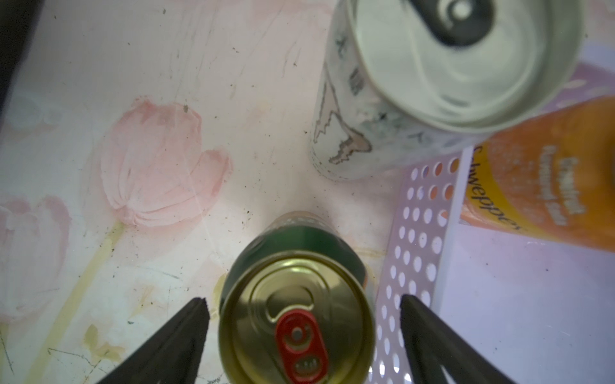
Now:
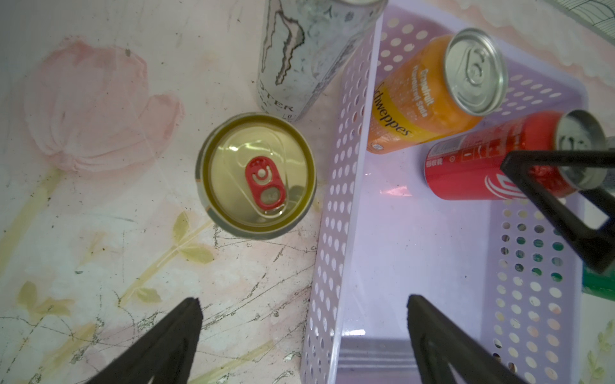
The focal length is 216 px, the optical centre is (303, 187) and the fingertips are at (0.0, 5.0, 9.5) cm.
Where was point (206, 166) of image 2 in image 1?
[230, 308]
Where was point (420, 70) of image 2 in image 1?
[558, 156]
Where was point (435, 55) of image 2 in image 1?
[597, 140]
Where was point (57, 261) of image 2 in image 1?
[114, 309]
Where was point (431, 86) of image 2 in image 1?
[582, 187]
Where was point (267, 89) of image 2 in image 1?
[320, 159]
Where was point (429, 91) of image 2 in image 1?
[576, 194]
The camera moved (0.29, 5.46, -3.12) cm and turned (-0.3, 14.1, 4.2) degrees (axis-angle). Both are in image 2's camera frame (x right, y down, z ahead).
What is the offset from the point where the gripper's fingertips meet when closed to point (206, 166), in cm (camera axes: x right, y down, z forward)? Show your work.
In image 1: (230, 308)
Lens distortion: small
With the camera's turn undone = (230, 308) rotated by (0.3, -14.1, -4.2) degrees = (175, 329)
Disparity in y = 329 − 166 = 163 px
Pixels from centre = 329 − 187 = 142 px
Depth = (focal length × move down − pixels from centre × move ahead) / disparity = (216 × 5.46 − 142 × (-3.12)) / 163 = (1179.36 − (-443.04)) / 163 = 1622.4 / 163 = 10.0 cm
Right of the camera = (x − centre x) × depth / focal length = (206 − 303) × 10.0 / 216 = -4.5 cm
Down from the camera = (y − centre y) × depth / focal length = (166 − 187) × 10.0 / 216 = -1.0 cm
Offset = (right, down, depth) − fingertips = (-4.5, -1.0, 10.0) − (0.0, 5.0, 9.5) = (-4.5, -6.0, 0.5) cm
If I closed now, would that point be between the fingertips? no
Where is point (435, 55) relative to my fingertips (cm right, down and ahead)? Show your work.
In image 1: (597, 140)
Lens distortion: small, but non-square pixels can throw off triangulation
Depth ≈ 14.0 cm
Right of the camera ≈ 8.6 cm
Down from the camera ≈ -8.0 cm
Offset = (right, down, depth) − fingertips = (8.6, -8.0, 14.0) − (0.0, 5.0, 9.5) = (8.6, -13.0, 4.5) cm
If I closed now, would that point be between the fingertips? no
